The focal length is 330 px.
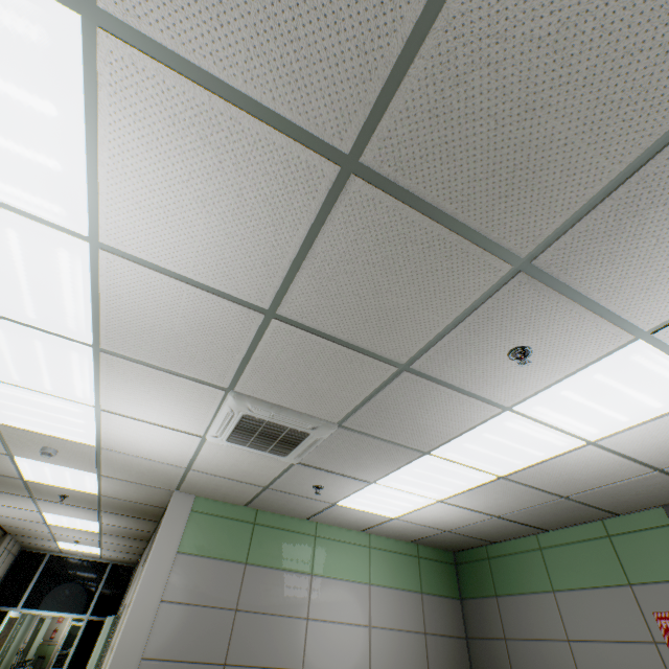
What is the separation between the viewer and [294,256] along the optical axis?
1.76 meters

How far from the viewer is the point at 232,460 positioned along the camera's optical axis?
3785mm

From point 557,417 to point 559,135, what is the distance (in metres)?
2.22

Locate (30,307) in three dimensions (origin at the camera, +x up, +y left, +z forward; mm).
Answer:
(174, 1979, 2180)

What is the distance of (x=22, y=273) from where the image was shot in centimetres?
197

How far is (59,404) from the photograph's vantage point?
310 cm

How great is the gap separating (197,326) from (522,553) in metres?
5.87

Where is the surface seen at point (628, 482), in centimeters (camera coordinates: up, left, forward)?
(-154, -307, 349)

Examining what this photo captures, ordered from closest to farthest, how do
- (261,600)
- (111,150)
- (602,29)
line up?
(602,29) → (111,150) → (261,600)

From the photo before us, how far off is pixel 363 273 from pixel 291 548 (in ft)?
15.8

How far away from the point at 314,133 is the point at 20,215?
5.17 ft

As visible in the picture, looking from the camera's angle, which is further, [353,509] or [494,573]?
[494,573]

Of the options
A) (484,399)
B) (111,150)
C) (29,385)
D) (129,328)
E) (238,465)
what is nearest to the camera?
(111,150)

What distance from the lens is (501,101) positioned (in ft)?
3.99

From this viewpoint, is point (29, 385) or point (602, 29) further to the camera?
point (29, 385)

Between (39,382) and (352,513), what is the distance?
4.13m

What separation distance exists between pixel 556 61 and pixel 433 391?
1965mm

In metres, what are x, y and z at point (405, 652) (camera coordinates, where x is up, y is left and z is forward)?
(-4.64, -1.03, 4.87)

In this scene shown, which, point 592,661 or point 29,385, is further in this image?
point 592,661

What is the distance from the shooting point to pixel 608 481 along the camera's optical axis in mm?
3502

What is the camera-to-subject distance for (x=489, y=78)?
1169 mm

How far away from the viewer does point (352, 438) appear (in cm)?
320

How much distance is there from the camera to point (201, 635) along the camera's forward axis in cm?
399
